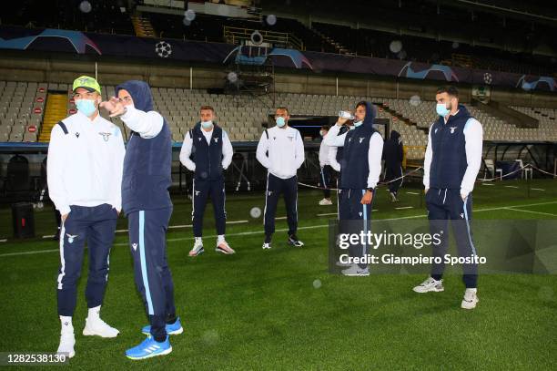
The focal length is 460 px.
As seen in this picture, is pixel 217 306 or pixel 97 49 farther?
pixel 97 49

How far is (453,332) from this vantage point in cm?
380

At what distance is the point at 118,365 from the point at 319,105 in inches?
849

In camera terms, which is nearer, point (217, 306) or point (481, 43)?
point (217, 306)

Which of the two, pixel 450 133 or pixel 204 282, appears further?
pixel 204 282

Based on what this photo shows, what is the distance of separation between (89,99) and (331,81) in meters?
24.6

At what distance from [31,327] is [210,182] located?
2980 mm

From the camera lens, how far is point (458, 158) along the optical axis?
14.3 feet

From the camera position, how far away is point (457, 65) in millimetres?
30938

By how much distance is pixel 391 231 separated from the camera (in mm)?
7934

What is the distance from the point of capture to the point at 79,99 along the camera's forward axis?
3.37 m

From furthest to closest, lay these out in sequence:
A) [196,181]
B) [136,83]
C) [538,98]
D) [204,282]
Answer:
[538,98], [196,181], [204,282], [136,83]

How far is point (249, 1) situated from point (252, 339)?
1081 inches

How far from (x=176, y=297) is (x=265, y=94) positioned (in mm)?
19159

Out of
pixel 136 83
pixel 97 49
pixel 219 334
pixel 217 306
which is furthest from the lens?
pixel 97 49

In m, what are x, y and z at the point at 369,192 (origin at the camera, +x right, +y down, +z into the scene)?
(1.01, 0.08, 5.21)

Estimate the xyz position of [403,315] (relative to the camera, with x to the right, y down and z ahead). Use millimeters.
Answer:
(1128, 1174, 4191)

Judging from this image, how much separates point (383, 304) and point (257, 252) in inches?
99.0

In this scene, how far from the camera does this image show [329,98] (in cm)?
2522

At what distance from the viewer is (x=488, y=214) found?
971 centimetres

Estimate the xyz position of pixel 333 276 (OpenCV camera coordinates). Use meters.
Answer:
(0.64, 1.06, 5.43)

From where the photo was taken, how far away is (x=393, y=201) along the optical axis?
1197cm

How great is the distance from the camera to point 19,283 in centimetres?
513
